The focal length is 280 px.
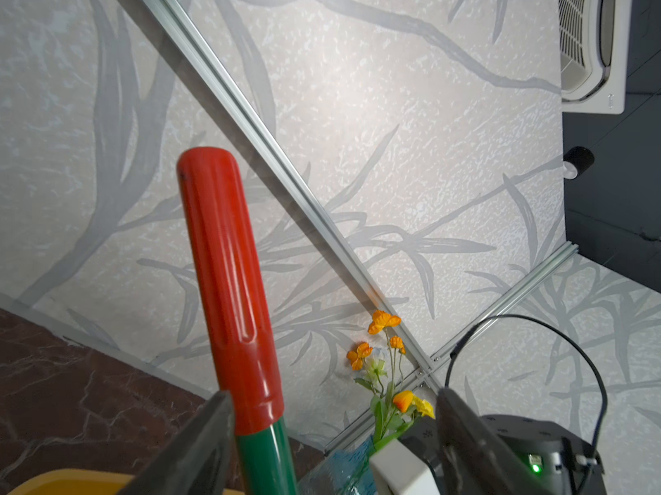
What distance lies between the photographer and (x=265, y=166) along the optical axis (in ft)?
1.443

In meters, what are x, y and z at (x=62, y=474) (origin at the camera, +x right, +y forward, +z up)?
(-0.232, 0.245, -0.184)

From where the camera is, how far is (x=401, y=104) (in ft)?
1.555

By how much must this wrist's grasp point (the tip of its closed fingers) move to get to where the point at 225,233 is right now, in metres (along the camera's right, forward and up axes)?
(-0.043, 0.015, 0.055)

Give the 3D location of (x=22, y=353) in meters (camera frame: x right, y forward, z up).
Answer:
(-0.373, 0.342, -0.120)

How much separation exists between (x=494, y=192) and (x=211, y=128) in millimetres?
611

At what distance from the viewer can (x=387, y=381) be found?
0.725m

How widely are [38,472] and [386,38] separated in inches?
25.72

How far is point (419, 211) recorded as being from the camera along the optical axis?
595mm

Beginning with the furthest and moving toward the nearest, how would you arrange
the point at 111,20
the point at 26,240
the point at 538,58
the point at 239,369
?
the point at 538,58 > the point at 26,240 > the point at 111,20 > the point at 239,369

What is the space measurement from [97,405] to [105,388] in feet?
0.088

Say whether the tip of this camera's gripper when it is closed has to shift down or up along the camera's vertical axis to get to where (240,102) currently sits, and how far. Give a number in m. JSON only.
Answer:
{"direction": "up", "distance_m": 0.222}

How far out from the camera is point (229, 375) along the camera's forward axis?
11.0cm

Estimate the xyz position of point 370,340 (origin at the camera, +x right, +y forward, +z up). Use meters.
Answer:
(0.106, 0.727, -0.229)

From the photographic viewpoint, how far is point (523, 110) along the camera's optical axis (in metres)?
0.566

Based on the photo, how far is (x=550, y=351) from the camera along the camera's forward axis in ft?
2.393

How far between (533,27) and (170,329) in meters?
0.824

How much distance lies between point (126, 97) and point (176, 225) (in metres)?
0.166

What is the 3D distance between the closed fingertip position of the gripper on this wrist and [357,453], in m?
0.610

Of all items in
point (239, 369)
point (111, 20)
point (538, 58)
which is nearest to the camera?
point (239, 369)

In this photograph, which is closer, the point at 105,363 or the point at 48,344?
the point at 48,344

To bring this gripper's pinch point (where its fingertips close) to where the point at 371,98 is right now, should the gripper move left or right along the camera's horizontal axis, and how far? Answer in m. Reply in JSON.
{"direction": "right", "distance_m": 0.065}

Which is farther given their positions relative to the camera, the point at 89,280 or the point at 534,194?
the point at 534,194

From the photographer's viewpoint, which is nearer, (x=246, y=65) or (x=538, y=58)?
(x=246, y=65)

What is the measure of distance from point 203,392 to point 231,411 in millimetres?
574

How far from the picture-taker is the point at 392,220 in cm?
57.9

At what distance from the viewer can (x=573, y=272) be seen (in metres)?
0.809
